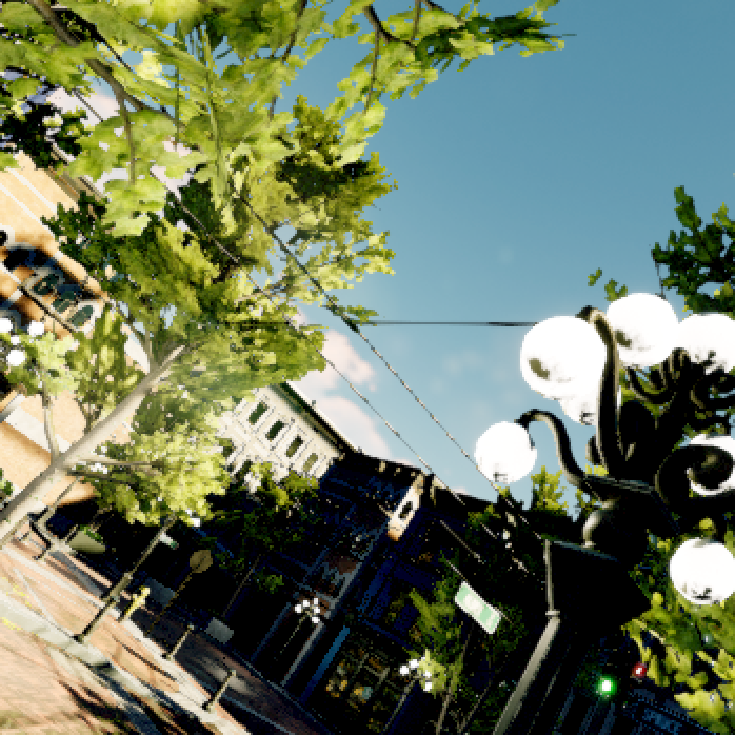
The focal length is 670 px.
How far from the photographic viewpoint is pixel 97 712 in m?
9.10

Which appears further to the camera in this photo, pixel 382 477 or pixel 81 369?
pixel 382 477

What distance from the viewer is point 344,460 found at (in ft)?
132

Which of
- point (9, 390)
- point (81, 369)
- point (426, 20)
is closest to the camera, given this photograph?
point (426, 20)

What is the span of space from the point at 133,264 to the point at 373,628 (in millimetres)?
22613

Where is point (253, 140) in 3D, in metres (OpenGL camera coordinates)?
(-0.39, 0.80, -2.40)

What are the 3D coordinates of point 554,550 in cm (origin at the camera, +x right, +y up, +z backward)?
(60, -58, -211)

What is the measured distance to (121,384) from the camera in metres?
13.7

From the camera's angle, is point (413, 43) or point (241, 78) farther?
point (413, 43)

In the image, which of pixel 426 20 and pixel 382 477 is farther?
pixel 382 477

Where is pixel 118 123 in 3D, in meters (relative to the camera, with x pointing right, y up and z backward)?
(-0.74, 0.73, -2.09)

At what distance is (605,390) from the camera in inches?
81.2

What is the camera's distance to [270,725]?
17.8 meters

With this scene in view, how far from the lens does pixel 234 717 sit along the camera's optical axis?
15522mm

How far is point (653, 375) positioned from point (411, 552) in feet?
99.0

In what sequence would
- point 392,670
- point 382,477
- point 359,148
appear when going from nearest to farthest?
1. point 359,148
2. point 392,670
3. point 382,477

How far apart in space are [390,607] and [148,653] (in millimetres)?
16434

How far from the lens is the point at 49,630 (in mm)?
11102

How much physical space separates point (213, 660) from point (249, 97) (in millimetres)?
25013

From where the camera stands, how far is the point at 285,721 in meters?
20.7

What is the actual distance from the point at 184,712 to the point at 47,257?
2401 centimetres

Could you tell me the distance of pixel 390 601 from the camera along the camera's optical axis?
99.4ft

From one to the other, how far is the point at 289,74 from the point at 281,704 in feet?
85.5
